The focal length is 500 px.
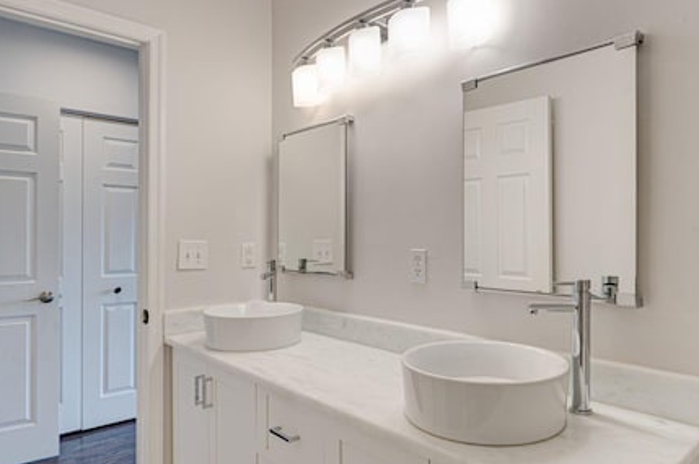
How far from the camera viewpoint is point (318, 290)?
2066 mm

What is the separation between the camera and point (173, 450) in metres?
2.02

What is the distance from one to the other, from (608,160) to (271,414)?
1115mm

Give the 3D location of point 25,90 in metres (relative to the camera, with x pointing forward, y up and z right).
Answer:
(2.78, 0.76, -1.74)

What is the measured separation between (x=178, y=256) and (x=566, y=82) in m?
1.57

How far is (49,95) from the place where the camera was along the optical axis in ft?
9.34

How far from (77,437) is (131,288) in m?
0.89

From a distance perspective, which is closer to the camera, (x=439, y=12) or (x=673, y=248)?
(x=673, y=248)

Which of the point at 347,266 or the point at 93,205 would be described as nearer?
the point at 347,266

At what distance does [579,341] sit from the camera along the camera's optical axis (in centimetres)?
106

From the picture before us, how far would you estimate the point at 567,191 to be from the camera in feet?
4.00

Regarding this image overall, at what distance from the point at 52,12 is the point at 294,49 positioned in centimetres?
89

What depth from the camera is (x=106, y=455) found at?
2.77 meters

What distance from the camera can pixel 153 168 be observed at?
78.7 inches

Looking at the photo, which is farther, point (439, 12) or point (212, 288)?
point (212, 288)

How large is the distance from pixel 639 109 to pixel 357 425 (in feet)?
3.15

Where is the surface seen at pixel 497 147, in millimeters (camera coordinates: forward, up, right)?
(1372, 239, 420)

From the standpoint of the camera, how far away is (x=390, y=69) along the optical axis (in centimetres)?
173

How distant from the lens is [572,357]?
1.08 metres

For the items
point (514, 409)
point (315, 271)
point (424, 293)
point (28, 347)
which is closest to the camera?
point (514, 409)

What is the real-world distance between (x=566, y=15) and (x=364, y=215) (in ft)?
3.05

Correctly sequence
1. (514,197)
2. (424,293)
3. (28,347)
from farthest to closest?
(28,347), (424,293), (514,197)

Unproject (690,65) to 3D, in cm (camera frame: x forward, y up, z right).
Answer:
(101, 36, 73)
